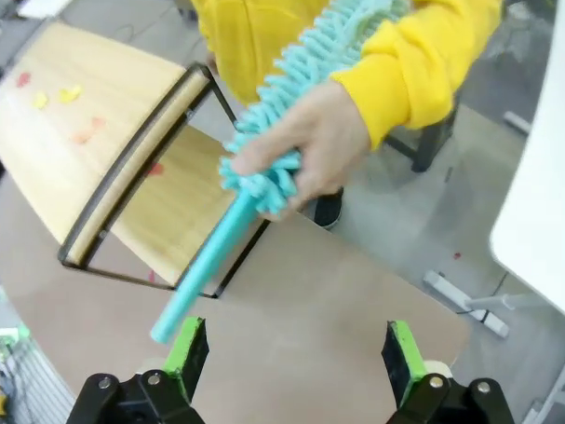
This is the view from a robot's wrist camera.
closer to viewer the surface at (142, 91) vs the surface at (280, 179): surface at (280, 179)
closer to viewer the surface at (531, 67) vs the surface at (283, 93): surface at (283, 93)
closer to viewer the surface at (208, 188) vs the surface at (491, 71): surface at (208, 188)
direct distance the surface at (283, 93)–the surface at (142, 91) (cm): 16.4
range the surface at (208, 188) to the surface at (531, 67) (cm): 185.5
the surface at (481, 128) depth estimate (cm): 135.6
